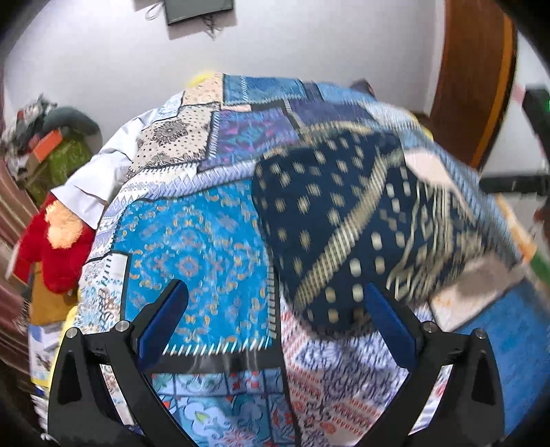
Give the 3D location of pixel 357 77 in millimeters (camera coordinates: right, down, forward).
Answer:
(652, -1142, 1297)

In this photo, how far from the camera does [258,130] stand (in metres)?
0.451

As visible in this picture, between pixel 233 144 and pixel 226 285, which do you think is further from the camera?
pixel 233 144

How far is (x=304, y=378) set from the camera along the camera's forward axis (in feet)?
0.543

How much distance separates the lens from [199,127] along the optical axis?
0.481 metres

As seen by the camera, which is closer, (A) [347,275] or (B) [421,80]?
(A) [347,275]

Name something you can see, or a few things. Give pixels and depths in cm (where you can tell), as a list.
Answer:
- garment [343,220]
- white cloth [100,179]: 38.8 cm
- dark screen [199,10]
- white wall [102,62]
- brown wooden door [474,79]

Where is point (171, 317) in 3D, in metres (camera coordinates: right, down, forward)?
(-0.050, 0.046, 0.085)

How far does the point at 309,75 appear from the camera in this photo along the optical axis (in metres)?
1.244

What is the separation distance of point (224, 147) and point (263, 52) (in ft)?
3.667

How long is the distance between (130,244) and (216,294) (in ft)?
0.519

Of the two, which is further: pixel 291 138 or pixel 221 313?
pixel 291 138

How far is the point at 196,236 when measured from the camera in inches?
12.57

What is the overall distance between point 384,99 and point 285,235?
1965 millimetres

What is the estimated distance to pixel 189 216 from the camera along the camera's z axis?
1.100 ft

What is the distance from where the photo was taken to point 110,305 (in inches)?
7.59

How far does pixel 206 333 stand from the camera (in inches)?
9.18

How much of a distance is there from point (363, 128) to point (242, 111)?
345 mm
